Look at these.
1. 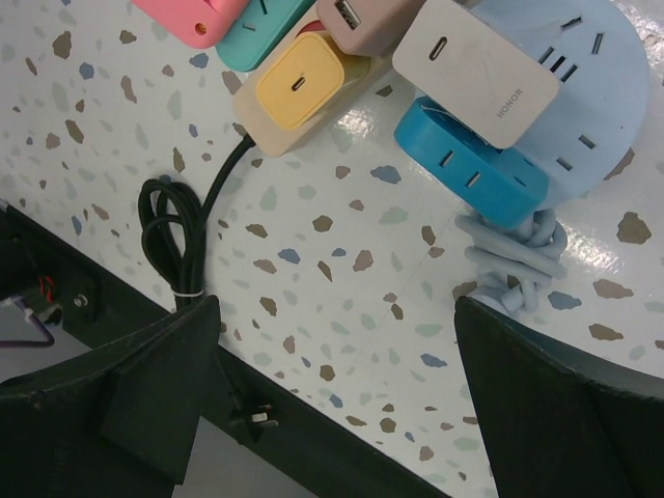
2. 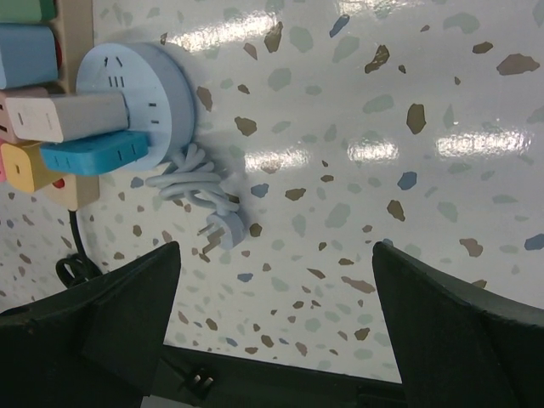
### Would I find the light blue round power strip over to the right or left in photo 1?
right

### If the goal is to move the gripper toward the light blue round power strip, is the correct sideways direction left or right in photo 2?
left

